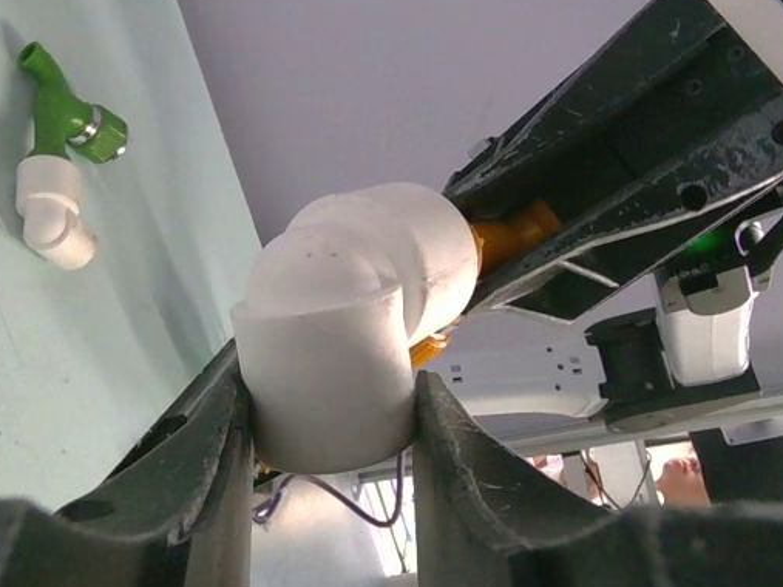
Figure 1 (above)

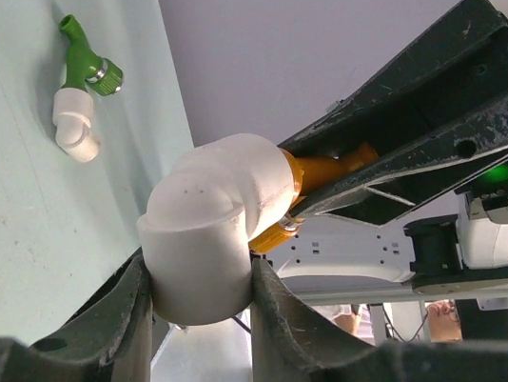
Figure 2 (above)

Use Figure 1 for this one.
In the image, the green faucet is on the left.
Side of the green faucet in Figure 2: left.
